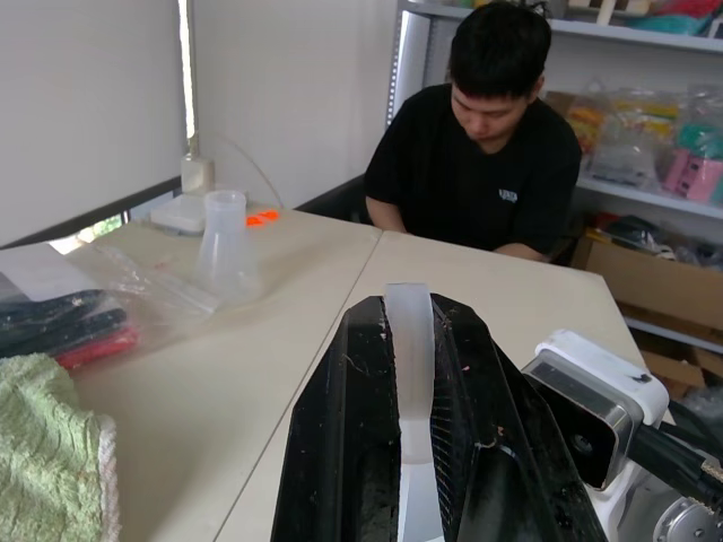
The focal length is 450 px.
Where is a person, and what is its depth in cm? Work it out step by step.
Location: (485, 148)
Endpoints: (401, 106), (578, 144)
Size in the image = sqrt((578 - 401)**2 + (144 - 106)**2) = 181 px
Physical size ~ 40.0 cm
Depth = focal length * physical size / size in the image = 450 * 40.0 / 181 = 99.4 cm
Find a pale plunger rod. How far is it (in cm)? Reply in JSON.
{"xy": [409, 373], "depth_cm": 8.6}
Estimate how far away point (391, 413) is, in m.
0.061
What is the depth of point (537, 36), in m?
0.773
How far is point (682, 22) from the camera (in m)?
1.320
